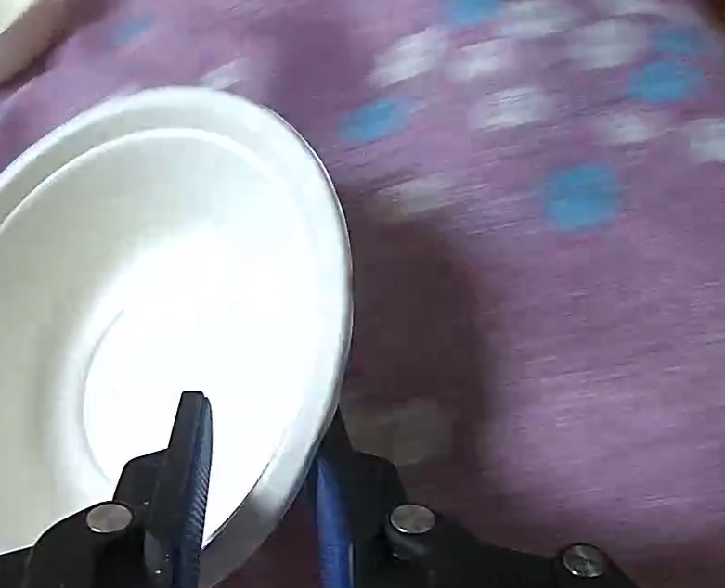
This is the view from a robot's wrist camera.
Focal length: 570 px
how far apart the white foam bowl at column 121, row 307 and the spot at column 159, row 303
About 1.5 centimetres, straight-line.
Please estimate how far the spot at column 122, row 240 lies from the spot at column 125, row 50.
Close to 18.6 centimetres.
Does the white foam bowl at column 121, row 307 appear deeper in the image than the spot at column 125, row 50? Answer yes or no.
no
